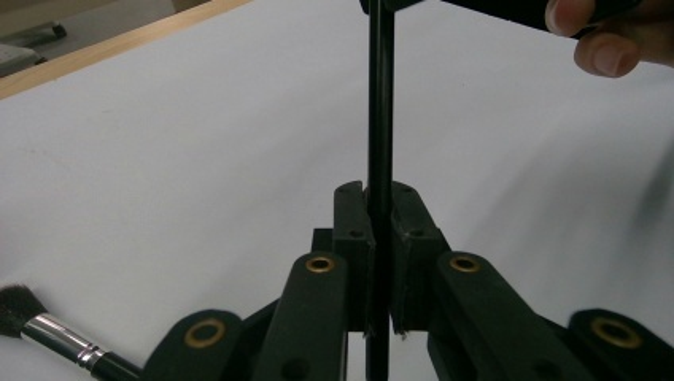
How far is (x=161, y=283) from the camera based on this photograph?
0.636ft

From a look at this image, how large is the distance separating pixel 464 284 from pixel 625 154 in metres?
0.267

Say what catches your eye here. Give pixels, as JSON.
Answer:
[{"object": "makeup brush", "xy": [380, 96]}]

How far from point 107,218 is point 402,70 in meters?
0.272

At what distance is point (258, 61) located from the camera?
1.141ft

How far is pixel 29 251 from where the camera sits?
20.9 cm

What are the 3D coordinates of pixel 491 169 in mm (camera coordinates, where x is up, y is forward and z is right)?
(15, 243, 109)

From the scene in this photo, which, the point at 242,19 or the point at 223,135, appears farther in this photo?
the point at 242,19

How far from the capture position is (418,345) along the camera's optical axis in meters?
0.169

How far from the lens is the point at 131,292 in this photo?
191 millimetres

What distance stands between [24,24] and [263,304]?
141.7cm

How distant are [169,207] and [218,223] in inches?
1.54

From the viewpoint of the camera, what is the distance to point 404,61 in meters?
0.341

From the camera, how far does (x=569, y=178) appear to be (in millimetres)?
235

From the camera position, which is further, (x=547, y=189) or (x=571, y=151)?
(x=571, y=151)

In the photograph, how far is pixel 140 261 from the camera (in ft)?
0.668

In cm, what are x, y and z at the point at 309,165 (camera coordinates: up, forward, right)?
(1.8, 25.1, -2.1)

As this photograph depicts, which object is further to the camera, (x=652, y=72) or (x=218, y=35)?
(x=218, y=35)
